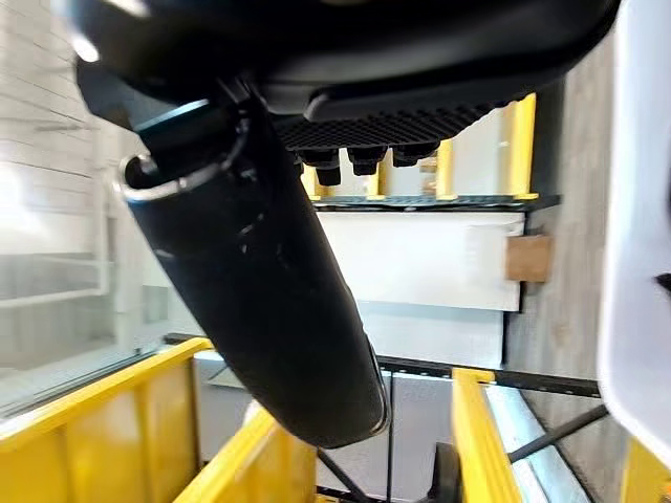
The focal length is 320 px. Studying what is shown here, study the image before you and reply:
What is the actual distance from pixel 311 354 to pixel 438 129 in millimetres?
56

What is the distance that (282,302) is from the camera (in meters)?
0.062

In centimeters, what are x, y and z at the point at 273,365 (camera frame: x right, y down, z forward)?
(-1.3, 2.3, 6.9)

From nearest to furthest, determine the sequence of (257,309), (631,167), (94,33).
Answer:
1. (94,33)
2. (257,309)
3. (631,167)

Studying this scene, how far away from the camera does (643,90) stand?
326 mm

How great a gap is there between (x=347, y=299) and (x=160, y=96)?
50 millimetres

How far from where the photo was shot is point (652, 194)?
0.326m

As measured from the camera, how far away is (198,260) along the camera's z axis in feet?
0.178

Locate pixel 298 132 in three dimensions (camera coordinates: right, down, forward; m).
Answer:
(-0.008, -0.027, 0.067)

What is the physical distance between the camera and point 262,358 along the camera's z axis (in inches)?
2.67

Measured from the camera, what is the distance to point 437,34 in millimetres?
41

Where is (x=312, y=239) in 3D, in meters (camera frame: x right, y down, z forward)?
(-0.004, -0.004, 0.062)

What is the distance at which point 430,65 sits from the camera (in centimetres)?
4.6

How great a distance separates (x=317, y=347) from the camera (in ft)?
0.227

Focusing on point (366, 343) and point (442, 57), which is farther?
point (366, 343)

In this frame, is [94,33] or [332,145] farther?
[332,145]

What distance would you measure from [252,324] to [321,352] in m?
0.017

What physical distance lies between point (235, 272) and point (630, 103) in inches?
18.27

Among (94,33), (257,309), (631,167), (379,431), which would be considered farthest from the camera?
(631,167)

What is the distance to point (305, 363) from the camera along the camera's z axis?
70 mm

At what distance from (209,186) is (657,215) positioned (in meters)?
0.449

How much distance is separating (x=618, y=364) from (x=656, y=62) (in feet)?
1.044
